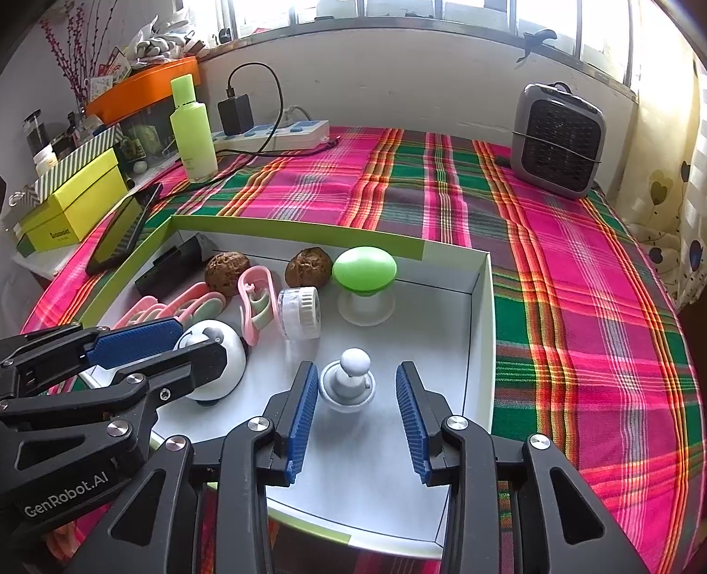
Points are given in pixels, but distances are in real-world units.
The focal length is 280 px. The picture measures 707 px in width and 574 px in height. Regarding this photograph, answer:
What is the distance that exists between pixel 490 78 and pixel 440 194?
1.160 ft

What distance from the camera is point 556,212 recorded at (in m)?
0.24

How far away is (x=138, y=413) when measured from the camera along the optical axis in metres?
0.06

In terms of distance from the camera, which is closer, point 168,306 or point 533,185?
point 168,306

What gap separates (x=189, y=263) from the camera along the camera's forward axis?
18.3 centimetres

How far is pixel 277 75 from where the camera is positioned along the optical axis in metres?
0.45

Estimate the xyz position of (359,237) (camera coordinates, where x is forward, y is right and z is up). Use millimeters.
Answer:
(163, 4, 29)

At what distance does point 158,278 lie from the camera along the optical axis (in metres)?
0.17

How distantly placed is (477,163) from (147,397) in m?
0.40

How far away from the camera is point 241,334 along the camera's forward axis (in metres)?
0.15

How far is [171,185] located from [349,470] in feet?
1.40

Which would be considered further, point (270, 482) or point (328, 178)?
point (328, 178)

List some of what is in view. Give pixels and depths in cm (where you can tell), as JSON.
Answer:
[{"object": "orange tray", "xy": [141, 91]}, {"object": "small white knobbed stopper", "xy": [350, 382], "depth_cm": 11.6}, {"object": "white panda-faced toy", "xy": [233, 360], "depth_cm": 13.3}, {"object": "clear jar", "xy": [301, 313]}, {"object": "yellow box", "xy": [72, 204]}, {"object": "grey heater", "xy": [560, 139], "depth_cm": 22.5}]

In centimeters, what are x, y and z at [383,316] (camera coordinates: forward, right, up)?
(15.9, 1.7, -1.7)

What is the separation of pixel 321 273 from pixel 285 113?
35.5cm

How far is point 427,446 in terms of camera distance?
6.9cm

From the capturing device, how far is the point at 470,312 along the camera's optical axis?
6.22 inches

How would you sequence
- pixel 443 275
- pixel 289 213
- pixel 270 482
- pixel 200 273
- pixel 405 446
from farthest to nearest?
pixel 289 213
pixel 200 273
pixel 443 275
pixel 405 446
pixel 270 482
